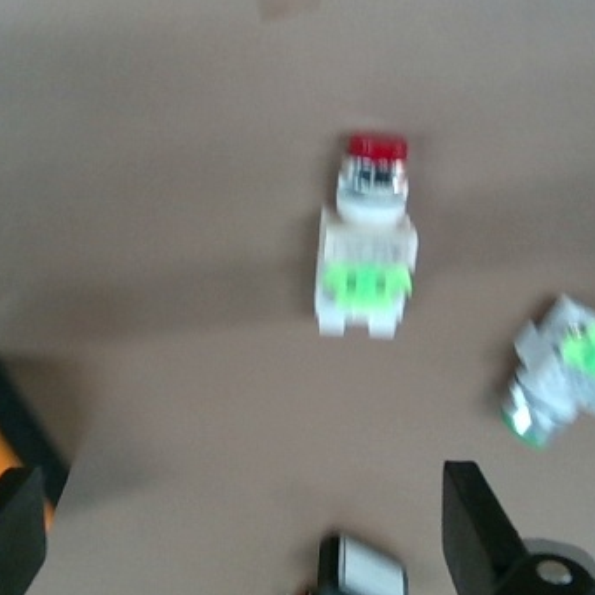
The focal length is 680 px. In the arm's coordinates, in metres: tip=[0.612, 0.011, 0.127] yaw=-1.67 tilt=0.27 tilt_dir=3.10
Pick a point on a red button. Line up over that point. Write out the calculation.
Red button: pixel (379, 147)
Going straight down, the gripper lands at: (260, 255)
Gap right in the image ≈ 0.048 m
Gap up in the image ≈ 0.051 m
Image right, in the arm's axes = (cos(yaw), sin(yaw)) = (cos(-1.67), sin(-1.67)) = (-0.099, -0.995)
Image up, in the arm's axes = (-sin(yaw), cos(yaw)) = (0.995, -0.099)
Move = gap right * image right + gap up * image up = 0.048 * (-0.099, -0.995) + 0.051 * (0.995, -0.099) = (0.046, -0.053) m
New position = tip + move = (0.612, 0.011) + (0.046, -0.053) = (0.658, -0.042) m
Length of the move = sqrt(0.046^2 + (-0.053)^2) = 0.070 m
Lined up before the move (within 0.02 m)? 0.070 >= 0.02, so no
